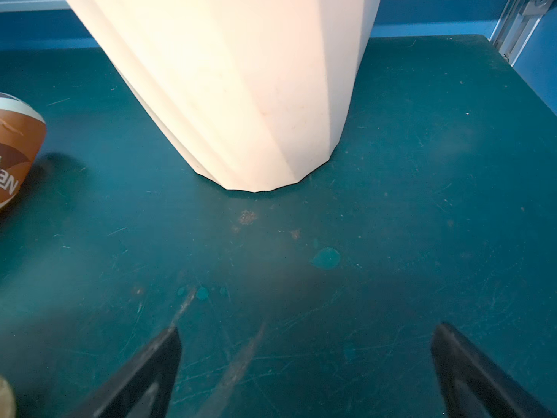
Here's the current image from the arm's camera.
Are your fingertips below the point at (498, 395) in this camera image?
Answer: No.
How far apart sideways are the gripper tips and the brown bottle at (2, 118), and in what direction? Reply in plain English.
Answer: Relative to the jaws, the side-to-side position of the brown bottle at (2, 118) is 0.232 m left.
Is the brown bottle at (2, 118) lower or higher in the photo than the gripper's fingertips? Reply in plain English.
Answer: The brown bottle at (2, 118) is higher in the photo.
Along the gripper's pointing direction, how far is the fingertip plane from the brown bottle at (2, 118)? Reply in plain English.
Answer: Counting only the direction the gripper points, the brown bottle at (2, 118) is ahead of the jaw tips by 0.149 m.
